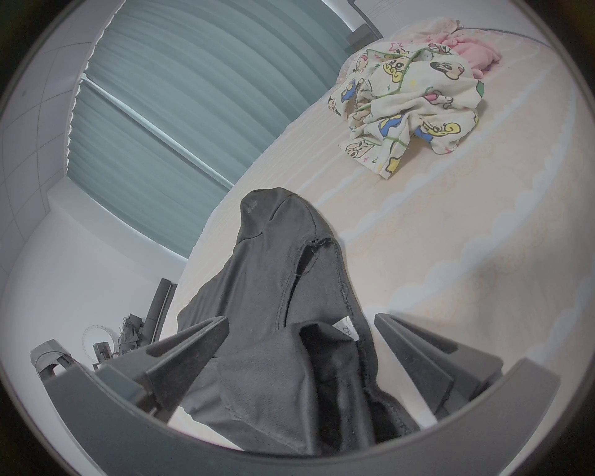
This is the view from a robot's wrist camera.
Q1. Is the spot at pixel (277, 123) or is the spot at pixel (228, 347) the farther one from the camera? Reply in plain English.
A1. Between the spot at pixel (228, 347) and the spot at pixel (277, 123), the one that lies farther from the camera is the spot at pixel (277, 123).

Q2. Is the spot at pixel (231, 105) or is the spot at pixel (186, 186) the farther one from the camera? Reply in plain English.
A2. Between the spot at pixel (186, 186) and the spot at pixel (231, 105), the one that lies farther from the camera is the spot at pixel (186, 186).

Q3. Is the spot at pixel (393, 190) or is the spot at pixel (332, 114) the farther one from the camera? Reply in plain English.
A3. Between the spot at pixel (332, 114) and the spot at pixel (393, 190), the one that lies farther from the camera is the spot at pixel (332, 114).

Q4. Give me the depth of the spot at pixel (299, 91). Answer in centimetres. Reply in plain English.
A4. The z-distance from the camera to the spot at pixel (299, 91) is 103.1 centimetres.

